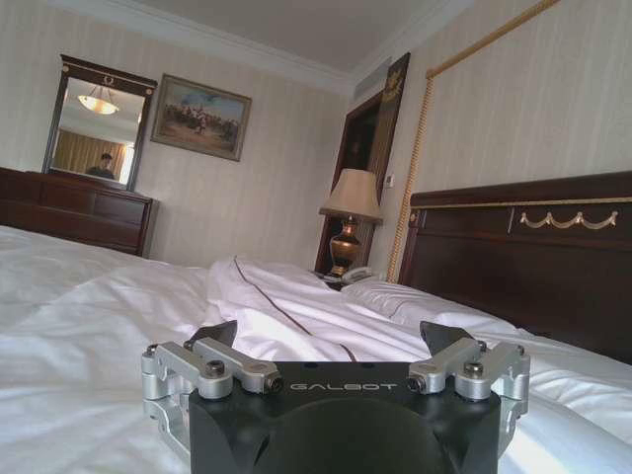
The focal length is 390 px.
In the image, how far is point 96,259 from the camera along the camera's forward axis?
122.1 centimetres

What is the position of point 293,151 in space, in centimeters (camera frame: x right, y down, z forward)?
(-16.4, -86.2, 375.2)

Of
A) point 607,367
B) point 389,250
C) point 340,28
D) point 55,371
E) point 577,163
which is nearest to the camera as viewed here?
point 55,371

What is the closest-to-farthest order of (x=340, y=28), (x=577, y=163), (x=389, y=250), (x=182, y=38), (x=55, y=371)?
(x=55, y=371)
(x=577, y=163)
(x=389, y=250)
(x=340, y=28)
(x=182, y=38)

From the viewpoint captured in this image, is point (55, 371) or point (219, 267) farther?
point (219, 267)

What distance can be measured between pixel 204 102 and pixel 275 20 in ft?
3.081

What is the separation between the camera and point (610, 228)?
110.5 centimetres

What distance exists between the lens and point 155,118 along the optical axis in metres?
3.395

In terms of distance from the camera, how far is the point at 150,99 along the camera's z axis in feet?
10.964

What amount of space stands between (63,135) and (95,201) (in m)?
0.785

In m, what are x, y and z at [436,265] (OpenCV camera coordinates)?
(0.616, 0.121, 1.885)

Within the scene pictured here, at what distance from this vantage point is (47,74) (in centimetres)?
316.0

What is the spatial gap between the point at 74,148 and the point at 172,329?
3162 millimetres

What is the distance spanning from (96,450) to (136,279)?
2.236 feet

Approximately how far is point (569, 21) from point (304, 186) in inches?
101.81

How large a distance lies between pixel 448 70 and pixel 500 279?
1.338 m

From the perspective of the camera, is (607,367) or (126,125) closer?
(607,367)

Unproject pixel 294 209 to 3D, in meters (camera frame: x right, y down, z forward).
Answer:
(-0.155, -0.299, 3.785)

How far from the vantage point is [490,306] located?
1.503 m

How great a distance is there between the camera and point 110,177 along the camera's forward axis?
10.887 feet

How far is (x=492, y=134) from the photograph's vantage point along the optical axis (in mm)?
1738

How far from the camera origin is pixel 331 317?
0.649 m

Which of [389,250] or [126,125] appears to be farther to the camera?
[126,125]
